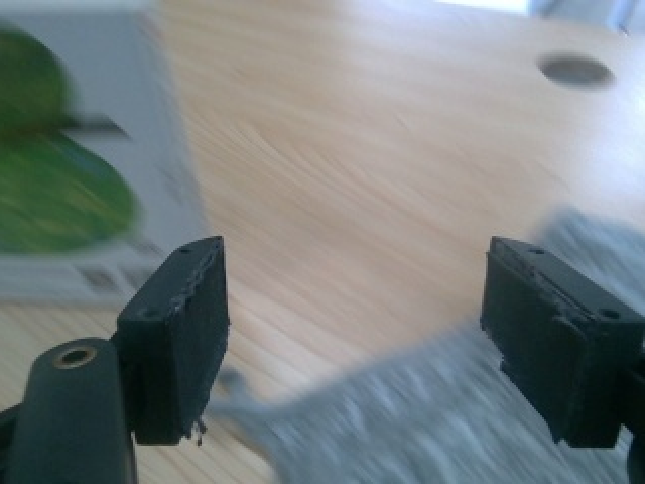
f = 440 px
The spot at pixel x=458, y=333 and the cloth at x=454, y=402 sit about 3.0 cm from each other.
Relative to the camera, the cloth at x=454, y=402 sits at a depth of 16.2 cm.
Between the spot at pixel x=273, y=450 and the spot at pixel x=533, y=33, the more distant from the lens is the spot at pixel x=533, y=33.
